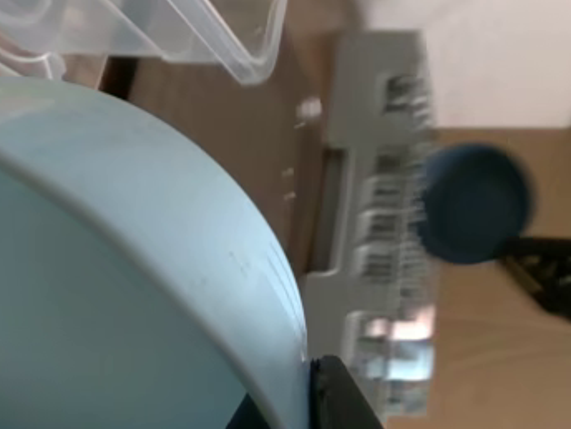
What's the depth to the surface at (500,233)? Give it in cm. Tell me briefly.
Roughly 83.2 centimeters.
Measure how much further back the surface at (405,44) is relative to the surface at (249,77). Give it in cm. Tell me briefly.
I'd say 45.4 centimeters.
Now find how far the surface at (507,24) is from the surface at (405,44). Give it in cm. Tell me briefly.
22.4 centimeters or so.
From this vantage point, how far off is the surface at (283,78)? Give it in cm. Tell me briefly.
Maybe 49.1 centimeters.
